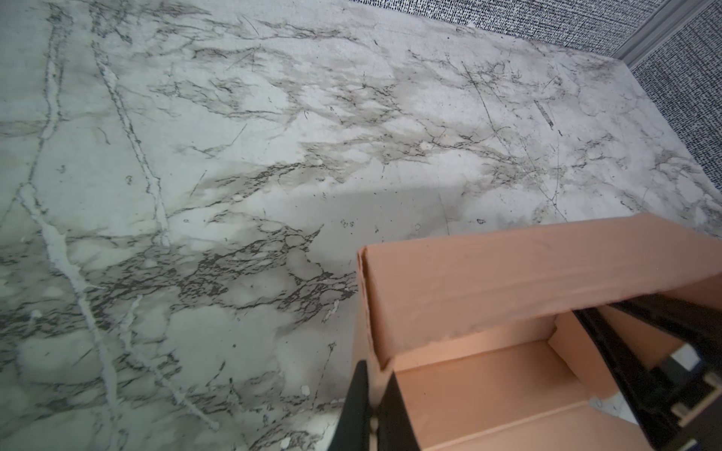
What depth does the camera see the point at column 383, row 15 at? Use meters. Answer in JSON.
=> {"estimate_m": 0.310}
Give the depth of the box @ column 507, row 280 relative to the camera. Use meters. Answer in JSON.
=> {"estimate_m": 0.086}
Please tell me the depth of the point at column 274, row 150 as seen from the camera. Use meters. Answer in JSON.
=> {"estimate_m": 0.198}
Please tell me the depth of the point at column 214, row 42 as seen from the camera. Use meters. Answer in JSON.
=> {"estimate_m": 0.223}
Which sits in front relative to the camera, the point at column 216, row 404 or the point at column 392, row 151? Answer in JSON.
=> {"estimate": "point at column 216, row 404"}
